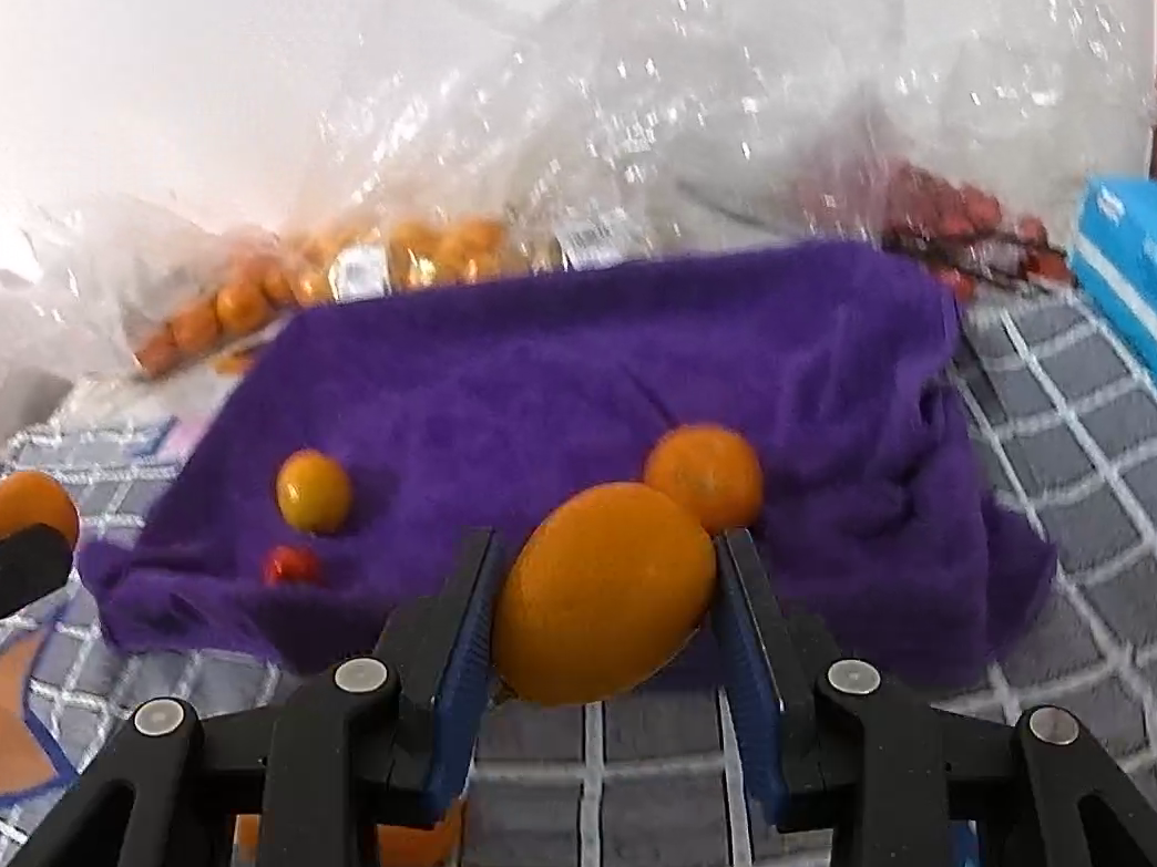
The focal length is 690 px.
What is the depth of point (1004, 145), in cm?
35.5
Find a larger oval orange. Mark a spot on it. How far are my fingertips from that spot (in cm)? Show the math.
Where the fingertips would meet: pixel (613, 562), depth ≈ 12.9 cm
Larger oval orange: pixel (606, 613), depth ≈ 9.7 cm
Ahead = object depth - fingertip depth = 9.7 - 12.9 = -3.2 cm
Right of the fingertips ≈ -0.1 cm
Down from the fingertips ≈ -0.1 cm
Straight-line distance = √(ahead² + right² + down²) = √((-3.2)² + (-0.1)² + (-0.1)²) = 3.2 cm
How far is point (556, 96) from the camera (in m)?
0.385
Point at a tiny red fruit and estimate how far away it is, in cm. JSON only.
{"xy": [290, 564], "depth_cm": 23.6}
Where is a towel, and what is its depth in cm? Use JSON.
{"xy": [595, 353], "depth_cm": 34.2}
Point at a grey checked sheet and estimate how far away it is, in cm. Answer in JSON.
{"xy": [1149, 674], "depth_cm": 14.6}
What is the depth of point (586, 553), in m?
0.101
